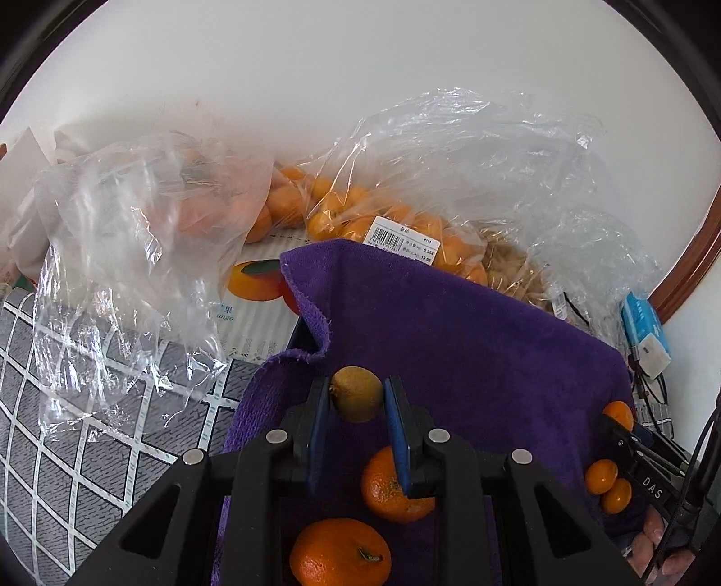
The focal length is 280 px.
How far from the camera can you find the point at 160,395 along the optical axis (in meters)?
0.12

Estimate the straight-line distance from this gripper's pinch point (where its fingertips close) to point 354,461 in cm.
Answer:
4.2

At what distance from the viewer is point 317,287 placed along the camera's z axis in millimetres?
149

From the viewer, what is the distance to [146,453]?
0.10 meters

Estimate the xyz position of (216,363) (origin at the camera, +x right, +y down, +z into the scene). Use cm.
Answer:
(-6.3, 2.3, 11.2)

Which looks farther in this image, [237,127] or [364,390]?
[237,127]

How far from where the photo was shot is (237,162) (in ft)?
0.60

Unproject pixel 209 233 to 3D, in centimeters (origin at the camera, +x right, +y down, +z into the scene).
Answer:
(-8.8, -4.7, 14.5)

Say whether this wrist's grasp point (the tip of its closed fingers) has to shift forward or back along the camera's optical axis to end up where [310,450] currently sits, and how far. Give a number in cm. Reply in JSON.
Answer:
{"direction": "back", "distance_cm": 5.8}

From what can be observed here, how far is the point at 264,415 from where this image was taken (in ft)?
0.34

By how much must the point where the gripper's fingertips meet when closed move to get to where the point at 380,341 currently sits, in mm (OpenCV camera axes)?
(16, -16, 47)

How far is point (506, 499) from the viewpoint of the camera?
0.06m

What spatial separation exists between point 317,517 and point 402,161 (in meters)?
0.26

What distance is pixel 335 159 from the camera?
204mm

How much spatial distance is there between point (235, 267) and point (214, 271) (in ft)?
0.20

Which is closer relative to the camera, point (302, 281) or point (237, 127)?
point (302, 281)

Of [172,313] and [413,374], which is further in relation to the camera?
[413,374]

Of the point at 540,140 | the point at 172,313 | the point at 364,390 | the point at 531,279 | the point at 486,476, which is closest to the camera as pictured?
the point at 486,476

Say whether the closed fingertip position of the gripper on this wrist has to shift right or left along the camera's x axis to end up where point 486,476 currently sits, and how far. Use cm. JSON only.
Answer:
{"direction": "right", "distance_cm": 3.7}

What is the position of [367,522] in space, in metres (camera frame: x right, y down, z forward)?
(0.006, 0.104, 0.108)

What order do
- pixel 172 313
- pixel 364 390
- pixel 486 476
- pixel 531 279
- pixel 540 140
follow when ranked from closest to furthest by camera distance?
pixel 486 476, pixel 364 390, pixel 172 313, pixel 540 140, pixel 531 279

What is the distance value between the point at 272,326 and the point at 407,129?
192mm

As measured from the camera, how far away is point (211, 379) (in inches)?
5.31

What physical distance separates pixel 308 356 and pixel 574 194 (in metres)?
0.32

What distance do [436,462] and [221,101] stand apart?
13.46 inches

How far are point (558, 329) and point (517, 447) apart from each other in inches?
4.34

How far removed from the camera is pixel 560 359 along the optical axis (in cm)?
20.2
